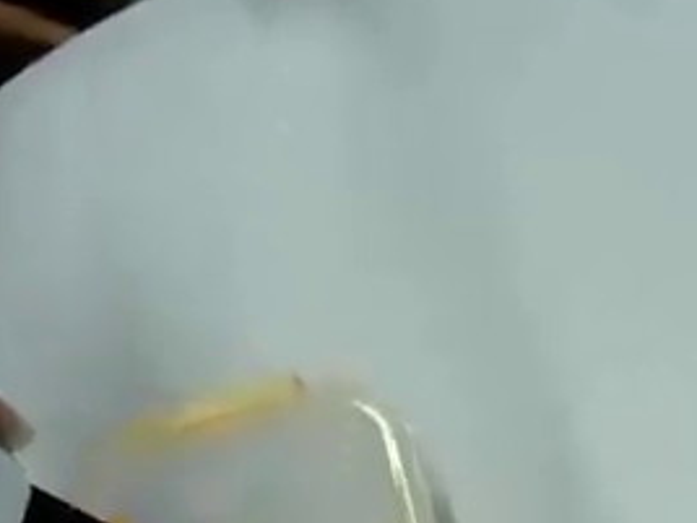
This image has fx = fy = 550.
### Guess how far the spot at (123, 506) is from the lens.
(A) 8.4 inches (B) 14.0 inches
A

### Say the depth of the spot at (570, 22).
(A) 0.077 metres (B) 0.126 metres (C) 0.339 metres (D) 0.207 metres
C

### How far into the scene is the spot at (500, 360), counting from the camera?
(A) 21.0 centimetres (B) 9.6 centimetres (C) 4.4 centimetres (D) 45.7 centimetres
A

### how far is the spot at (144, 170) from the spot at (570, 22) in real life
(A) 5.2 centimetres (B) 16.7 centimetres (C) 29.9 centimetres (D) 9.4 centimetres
C

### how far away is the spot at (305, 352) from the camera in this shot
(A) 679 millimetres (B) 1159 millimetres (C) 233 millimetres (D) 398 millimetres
C

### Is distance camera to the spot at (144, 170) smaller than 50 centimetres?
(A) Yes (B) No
A

